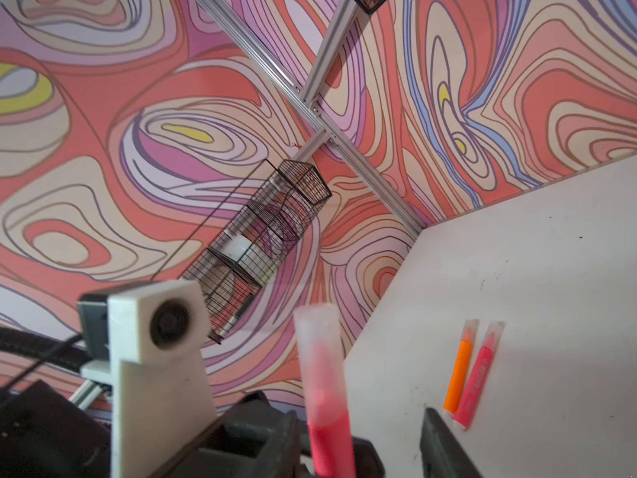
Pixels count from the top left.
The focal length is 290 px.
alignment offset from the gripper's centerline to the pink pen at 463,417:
0.122 metres to the right / 0.221 metres down
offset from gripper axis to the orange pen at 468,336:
0.156 metres to the right / 0.190 metres down
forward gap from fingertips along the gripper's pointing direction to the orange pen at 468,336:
0.265 metres
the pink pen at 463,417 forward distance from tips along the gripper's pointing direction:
0.168 metres
